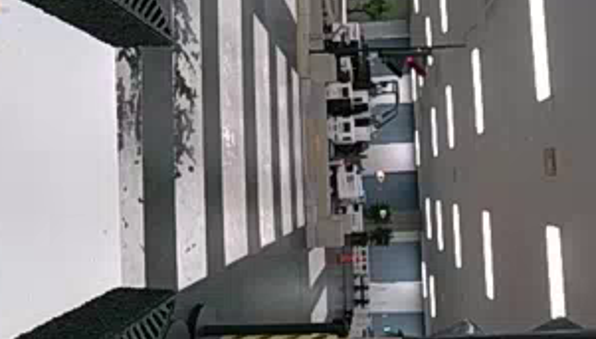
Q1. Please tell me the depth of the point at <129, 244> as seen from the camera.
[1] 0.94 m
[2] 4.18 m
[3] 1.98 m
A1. [3] 1.98 m

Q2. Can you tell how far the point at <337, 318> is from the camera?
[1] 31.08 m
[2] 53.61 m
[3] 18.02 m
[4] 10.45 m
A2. [4] 10.45 m

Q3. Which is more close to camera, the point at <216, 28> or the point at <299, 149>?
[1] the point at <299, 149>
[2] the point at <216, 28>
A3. [2] the point at <216, 28>

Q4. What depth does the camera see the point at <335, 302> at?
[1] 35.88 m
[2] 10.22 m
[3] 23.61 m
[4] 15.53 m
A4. [2] 10.22 m

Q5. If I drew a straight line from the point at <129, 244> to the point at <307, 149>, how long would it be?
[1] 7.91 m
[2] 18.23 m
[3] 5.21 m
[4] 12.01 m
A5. [3] 5.21 m

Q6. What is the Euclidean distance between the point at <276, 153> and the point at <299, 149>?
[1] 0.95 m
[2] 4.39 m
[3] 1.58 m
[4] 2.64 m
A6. [3] 1.58 m

